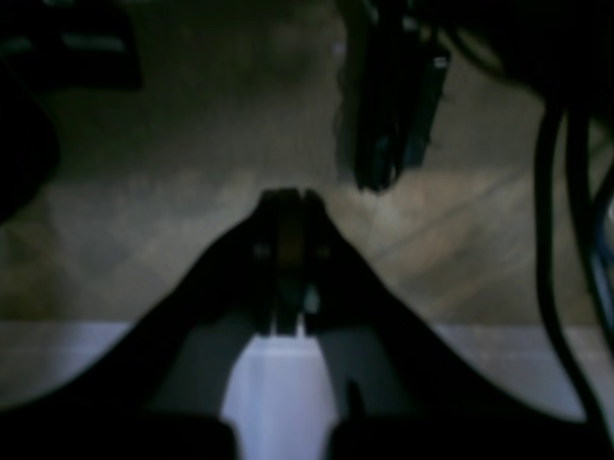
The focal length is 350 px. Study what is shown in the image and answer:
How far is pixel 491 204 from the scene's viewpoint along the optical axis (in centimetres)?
76.3

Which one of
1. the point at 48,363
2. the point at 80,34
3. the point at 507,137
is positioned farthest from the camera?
the point at 48,363

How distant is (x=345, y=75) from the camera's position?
55.2cm

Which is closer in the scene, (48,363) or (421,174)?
(421,174)

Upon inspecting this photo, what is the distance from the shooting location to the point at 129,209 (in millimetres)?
736

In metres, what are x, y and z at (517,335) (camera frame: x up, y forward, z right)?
(-0.340, 1.163, 0.675)

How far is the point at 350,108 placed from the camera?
590 millimetres

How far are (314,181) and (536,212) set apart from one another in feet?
1.61

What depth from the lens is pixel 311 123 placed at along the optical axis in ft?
1.98

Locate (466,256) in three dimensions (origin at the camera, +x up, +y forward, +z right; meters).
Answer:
(-0.066, 0.886, 0.391)

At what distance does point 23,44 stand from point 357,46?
48.0cm

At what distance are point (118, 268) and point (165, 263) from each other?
0.449ft

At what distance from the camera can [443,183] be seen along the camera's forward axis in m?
0.72

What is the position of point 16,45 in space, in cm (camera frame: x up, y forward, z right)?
(26.2, 46.2, -41.2)

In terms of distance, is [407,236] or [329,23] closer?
[329,23]

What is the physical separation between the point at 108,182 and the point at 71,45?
0.28 m

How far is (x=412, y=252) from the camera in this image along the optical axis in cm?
87.0

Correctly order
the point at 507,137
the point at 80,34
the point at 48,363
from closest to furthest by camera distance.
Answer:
the point at 80,34 < the point at 507,137 < the point at 48,363

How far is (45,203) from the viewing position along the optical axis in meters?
0.72

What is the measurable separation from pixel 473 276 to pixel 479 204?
0.27 meters

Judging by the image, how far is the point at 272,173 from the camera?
2.225 ft

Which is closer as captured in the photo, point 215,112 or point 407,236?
point 215,112

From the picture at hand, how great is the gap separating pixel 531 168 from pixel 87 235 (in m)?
0.97
